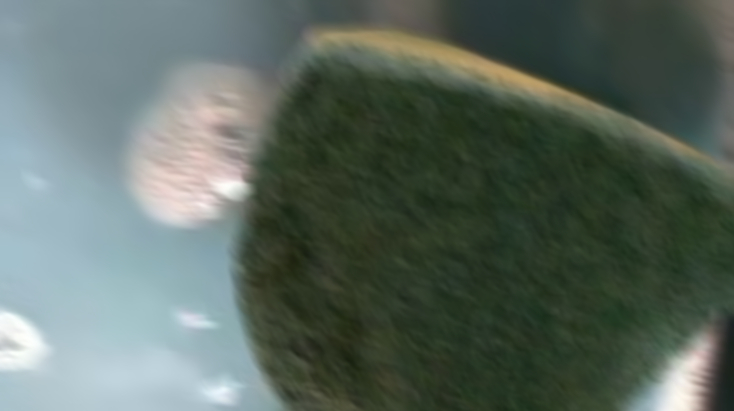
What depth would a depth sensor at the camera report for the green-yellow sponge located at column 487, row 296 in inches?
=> Its depth is about 3.4 inches.
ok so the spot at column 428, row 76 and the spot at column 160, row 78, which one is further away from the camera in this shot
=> The spot at column 160, row 78, it's more distant.
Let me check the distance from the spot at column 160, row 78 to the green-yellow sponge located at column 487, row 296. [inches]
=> approx 2.5 inches
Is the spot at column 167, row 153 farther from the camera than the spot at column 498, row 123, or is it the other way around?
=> The spot at column 167, row 153 is deeper.
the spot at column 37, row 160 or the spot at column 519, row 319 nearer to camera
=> That would be the spot at column 519, row 319.
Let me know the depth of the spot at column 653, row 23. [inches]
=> Close to 4.2 inches.
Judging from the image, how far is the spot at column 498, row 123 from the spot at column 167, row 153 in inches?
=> Approximately 2.4 inches.
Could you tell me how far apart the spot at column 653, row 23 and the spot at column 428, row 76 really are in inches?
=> I'd say 1.7 inches.
